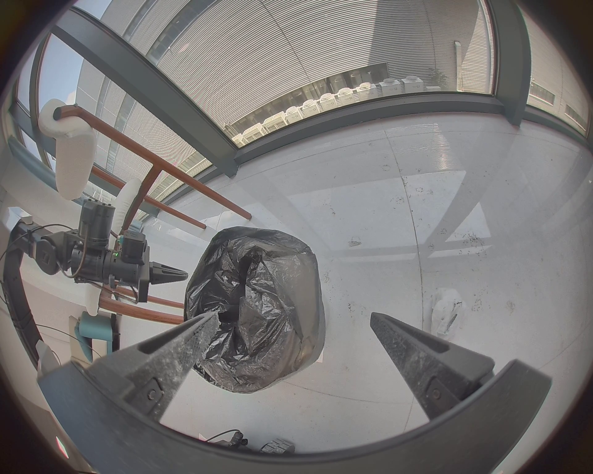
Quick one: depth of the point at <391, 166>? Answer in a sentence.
From the viewpoint of this photo, the point at <391, 166> is 44.3 cm away.

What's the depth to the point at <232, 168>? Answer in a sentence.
The point at <232, 168> sits 84.0 cm from the camera.

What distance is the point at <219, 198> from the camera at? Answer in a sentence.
Along the camera's viewing axis, the point at <219, 198> is 51.0 cm out.

